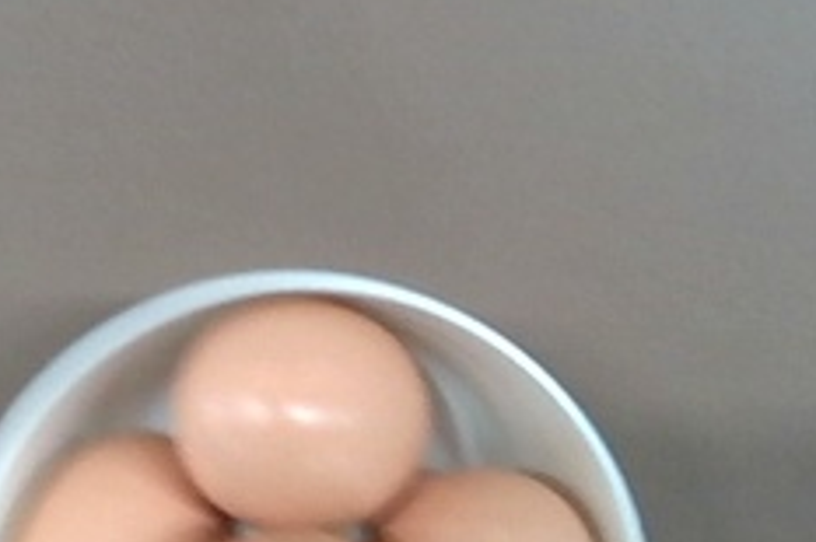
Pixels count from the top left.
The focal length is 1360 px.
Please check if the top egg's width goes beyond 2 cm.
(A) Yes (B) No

A

